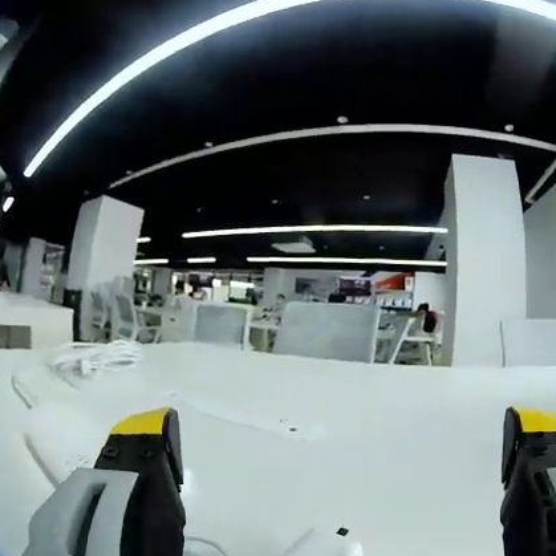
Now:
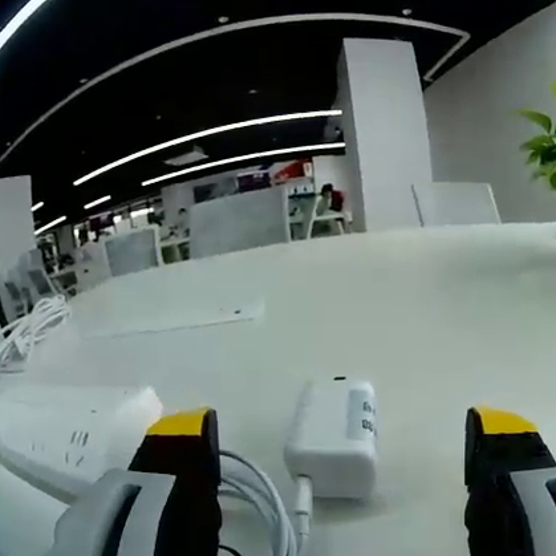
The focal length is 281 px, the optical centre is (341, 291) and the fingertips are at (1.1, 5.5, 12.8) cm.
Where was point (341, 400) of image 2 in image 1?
[330, 551]
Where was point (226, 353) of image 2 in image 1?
[267, 466]
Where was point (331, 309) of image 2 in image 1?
[378, 454]
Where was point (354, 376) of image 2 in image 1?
[358, 533]
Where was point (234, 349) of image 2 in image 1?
[275, 465]
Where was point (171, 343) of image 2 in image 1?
[223, 435]
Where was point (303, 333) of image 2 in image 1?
[342, 471]
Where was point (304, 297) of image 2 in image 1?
[359, 433]
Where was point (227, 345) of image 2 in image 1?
[271, 458]
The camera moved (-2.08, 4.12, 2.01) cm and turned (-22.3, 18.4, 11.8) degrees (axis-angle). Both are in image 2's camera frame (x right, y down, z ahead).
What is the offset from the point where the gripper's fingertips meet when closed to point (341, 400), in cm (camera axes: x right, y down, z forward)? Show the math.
Same point in image 1: (330, 551)
Lens distortion: too large to triangulate
Estimated depth: about 11.1 cm
Right of the camera: about 0.0 cm
Down from the camera: about 4.6 cm
Offset = (right, down, depth) - fingertips = (0.0, 4.6, 11.1) - (1.1, 5.5, 12.8) = (-1.1, -0.9, -1.7) cm
Between the fingers? yes
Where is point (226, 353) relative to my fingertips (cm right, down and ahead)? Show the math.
Same point in image 1: (267, 466)
Lens distortion: too large to triangulate
Estimated depth: about 23.7 cm
Right of the camera: about -10.5 cm
Down from the camera: about 5.7 cm
Offset = (right, down, depth) - fingertips = (-10.5, 5.7, 23.7) - (1.1, 5.5, 12.8) = (-11.6, 0.2, 10.9) cm
Between the fingers? no
